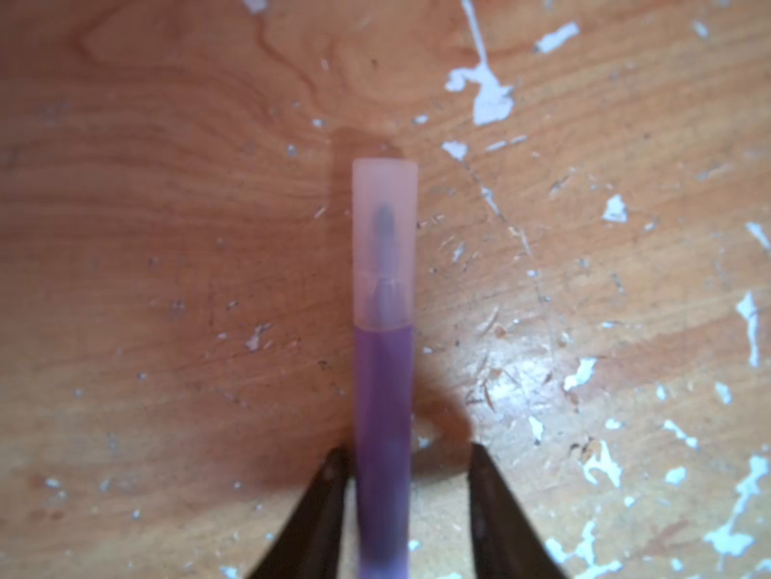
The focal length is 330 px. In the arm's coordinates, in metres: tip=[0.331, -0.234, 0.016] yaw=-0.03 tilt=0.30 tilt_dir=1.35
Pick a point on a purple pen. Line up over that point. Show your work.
Purple pen: at (384, 426)
Going straight down, the gripper lands at: (398, 466)
Offset right in the image ~ -0.005 m
Offset up in the image ~ 0.017 m
Image right, in the arm's axes = (cos(yaw), sin(yaw)) = (cos(-0.03), sin(-0.03)) = (1.000, -0.030)
Image up, in the arm's axes = (-sin(yaw), cos(yaw)) = (0.030, 1.000)
Move = offset right * image right + offset up * image up = -0.005 * (1.000, -0.030) + 0.017 * (0.030, 1.000) = (-0.004, 0.017) m
Goal = tip + move = (0.331, -0.234) + (-0.004, 0.017) = (0.327, -0.217) m
Distance to move = sqrt((-0.004)**2 + 0.017**2) = 0.017 m
Lined up already (within 0.02 m)? 0.017 < 0.02, so yes
